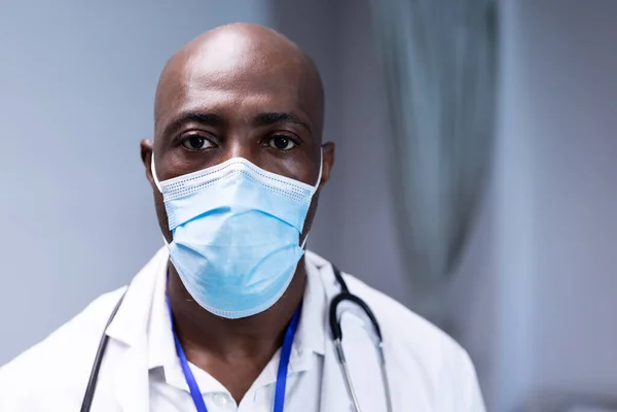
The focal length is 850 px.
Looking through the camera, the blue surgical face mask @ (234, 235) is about 0.661m away.
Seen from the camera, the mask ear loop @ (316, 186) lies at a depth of 0.734m.
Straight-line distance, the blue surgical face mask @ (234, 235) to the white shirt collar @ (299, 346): 0.142m.
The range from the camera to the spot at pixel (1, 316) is 0.820m.
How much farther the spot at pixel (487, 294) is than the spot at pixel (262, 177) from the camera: 0.184m.
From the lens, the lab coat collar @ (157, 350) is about 0.723m away.
